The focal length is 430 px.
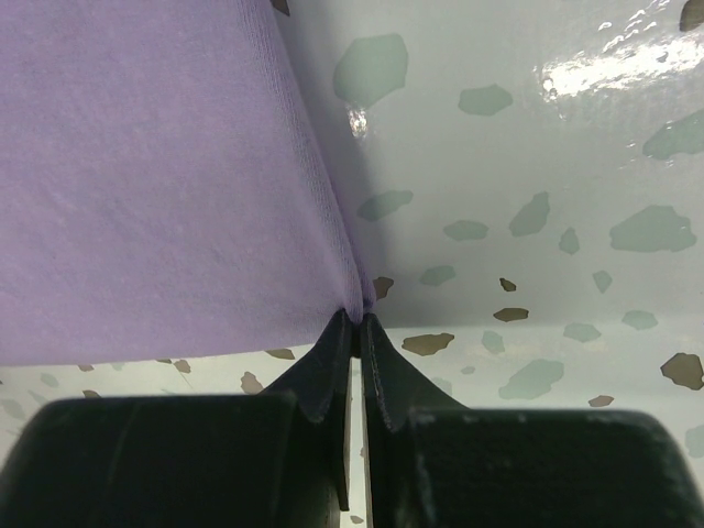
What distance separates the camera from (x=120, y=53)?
0.103 m

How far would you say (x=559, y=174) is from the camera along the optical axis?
4.17 inches

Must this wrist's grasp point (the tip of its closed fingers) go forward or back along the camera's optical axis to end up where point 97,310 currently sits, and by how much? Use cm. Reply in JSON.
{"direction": "forward", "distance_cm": 2.0}

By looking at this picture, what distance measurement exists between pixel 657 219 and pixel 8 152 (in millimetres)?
182

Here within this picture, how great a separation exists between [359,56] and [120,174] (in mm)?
78

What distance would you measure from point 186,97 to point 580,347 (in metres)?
0.138

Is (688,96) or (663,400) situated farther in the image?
(663,400)

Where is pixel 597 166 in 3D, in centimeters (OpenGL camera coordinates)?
(5.7, 2.5, -10.3)

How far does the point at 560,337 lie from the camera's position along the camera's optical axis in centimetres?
13.9

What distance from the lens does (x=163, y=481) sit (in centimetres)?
3.0

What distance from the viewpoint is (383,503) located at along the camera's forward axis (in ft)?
0.209

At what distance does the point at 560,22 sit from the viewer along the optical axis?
86mm

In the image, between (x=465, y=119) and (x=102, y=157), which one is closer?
(x=465, y=119)

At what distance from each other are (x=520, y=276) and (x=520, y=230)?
1.6 centimetres

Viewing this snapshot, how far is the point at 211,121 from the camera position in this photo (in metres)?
0.110

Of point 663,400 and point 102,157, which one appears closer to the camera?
point 102,157

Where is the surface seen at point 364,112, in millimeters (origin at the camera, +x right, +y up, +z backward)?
(1, 39, -106)

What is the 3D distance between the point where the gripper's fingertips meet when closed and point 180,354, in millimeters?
85

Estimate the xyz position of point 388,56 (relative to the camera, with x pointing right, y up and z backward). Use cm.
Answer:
(0.6, 4.8, -9.7)

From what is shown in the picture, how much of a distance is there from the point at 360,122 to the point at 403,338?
0.257 ft

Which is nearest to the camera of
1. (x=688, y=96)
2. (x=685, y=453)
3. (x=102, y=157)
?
(x=688, y=96)

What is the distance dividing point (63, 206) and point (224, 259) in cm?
5.4

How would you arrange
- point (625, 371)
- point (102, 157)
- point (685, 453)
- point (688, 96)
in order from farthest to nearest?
point (685, 453), point (625, 371), point (102, 157), point (688, 96)

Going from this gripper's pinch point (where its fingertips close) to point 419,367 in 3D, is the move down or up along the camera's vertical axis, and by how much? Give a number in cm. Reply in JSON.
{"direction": "down", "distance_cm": 1.9}

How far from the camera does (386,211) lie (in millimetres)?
123

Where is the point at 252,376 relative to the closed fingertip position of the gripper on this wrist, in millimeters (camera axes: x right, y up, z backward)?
(-46, -29, -41)

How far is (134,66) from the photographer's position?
0.104 metres
